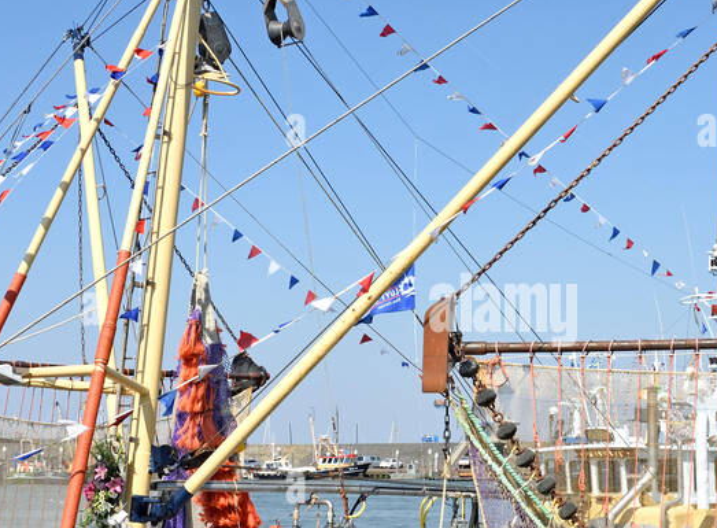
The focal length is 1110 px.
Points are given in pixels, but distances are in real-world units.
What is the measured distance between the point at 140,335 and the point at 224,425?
103 inches

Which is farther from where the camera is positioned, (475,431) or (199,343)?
(199,343)

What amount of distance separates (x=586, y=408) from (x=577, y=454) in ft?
6.41

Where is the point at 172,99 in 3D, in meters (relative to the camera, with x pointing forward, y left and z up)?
(13.23, 2.07, 1.83)

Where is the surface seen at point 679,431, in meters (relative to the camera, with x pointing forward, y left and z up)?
(14.35, -4.30, -2.23)

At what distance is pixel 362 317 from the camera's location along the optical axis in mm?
12026

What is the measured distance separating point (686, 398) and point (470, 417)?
3.78 metres

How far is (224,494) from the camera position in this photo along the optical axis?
14.8 meters

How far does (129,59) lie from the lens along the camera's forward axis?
46.6ft

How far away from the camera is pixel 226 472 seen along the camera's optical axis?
13929 mm

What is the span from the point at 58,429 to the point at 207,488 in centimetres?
201

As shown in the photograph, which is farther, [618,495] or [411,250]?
[618,495]

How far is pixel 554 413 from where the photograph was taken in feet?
38.8

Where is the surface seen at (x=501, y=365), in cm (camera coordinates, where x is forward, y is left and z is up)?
(1130, -147, -105)

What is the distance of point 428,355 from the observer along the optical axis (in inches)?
426

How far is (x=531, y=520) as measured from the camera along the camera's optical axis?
10.6 metres

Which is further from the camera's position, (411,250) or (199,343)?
(199,343)

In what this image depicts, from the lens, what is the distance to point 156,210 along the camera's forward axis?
1302cm

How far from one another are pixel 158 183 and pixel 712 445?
26.4 feet

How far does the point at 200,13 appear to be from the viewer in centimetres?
1372

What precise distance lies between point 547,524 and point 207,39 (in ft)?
24.1
